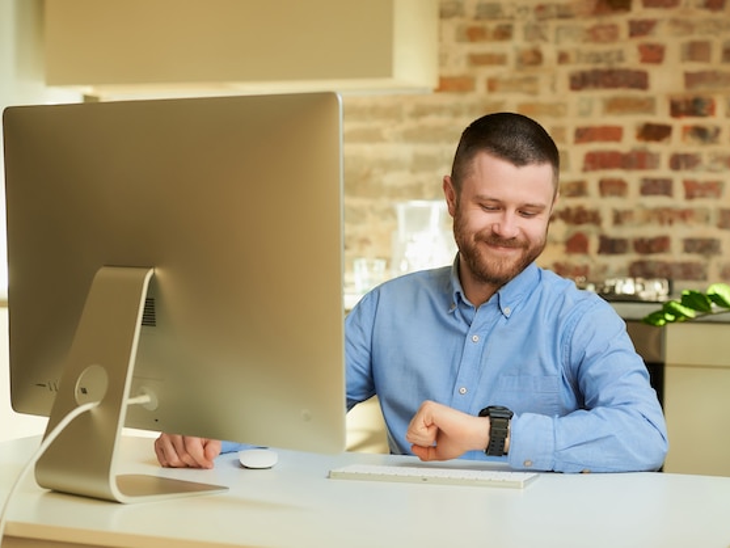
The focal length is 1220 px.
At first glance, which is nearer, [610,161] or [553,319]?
[553,319]

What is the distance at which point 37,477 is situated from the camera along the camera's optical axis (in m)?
1.68

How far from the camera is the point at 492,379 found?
211 cm

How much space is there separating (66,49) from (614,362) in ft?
8.70

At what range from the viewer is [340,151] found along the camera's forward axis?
1.45 metres

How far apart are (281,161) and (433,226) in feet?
9.27

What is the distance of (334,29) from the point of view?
12.3 ft

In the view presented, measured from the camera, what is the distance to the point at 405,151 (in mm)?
4393

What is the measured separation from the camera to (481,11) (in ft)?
14.1

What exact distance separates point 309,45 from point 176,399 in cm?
230

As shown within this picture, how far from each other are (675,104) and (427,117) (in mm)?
862

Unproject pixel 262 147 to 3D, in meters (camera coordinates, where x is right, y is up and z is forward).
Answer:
(-0.13, 0.16, 1.51)

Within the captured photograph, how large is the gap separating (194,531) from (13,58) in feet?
9.62

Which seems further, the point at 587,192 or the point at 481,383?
the point at 587,192

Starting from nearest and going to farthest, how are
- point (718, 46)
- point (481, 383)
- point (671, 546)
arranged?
point (671, 546) → point (481, 383) → point (718, 46)

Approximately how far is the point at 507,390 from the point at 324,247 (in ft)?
2.42

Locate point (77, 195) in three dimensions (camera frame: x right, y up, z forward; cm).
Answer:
(-39, 11, 168)

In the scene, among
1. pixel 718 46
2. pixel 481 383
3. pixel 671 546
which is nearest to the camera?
pixel 671 546

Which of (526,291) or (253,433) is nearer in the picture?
(253,433)

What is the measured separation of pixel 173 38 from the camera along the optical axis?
155 inches

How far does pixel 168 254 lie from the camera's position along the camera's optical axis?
5.27ft

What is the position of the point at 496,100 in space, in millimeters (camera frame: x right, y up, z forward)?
(461, 611, 4285)

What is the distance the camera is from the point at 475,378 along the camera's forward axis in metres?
2.12
